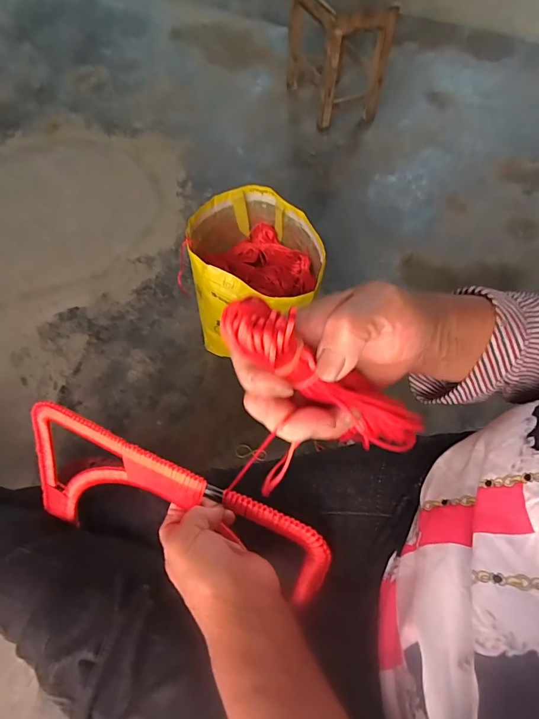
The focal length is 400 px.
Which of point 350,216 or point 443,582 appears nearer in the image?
point 443,582

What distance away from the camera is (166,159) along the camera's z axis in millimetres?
1150

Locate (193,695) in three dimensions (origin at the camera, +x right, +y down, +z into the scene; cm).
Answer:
(-5.9, 25.9, 30.7)

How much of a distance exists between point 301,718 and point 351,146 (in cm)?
122.5

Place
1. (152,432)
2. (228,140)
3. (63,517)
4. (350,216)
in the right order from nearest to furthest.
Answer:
(63,517) < (152,432) < (350,216) < (228,140)

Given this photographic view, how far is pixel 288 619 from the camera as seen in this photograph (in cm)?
28.0

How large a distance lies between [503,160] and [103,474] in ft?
4.371

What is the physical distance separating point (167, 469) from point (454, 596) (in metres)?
0.244

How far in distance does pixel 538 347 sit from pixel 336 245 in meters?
0.716

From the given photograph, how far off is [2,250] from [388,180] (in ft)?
3.345

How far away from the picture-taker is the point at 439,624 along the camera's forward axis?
24.0cm

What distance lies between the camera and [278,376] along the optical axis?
21.4 cm

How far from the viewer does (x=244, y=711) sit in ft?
0.782

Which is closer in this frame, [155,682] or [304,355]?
[304,355]

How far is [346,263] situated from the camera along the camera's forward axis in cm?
97.5

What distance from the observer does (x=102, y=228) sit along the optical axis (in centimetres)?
105.7

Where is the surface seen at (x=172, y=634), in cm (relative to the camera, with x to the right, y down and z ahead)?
(-8.3, 23.4, 34.1)

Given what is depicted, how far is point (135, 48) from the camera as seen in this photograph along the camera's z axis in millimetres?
1469

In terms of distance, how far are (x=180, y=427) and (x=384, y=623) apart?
1.847ft

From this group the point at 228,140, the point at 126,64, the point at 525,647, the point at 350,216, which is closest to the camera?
the point at 525,647

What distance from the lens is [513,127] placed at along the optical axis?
122.7cm

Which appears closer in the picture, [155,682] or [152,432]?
[155,682]

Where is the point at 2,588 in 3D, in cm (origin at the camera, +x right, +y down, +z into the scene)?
(-27.8, 23.9, 41.6)
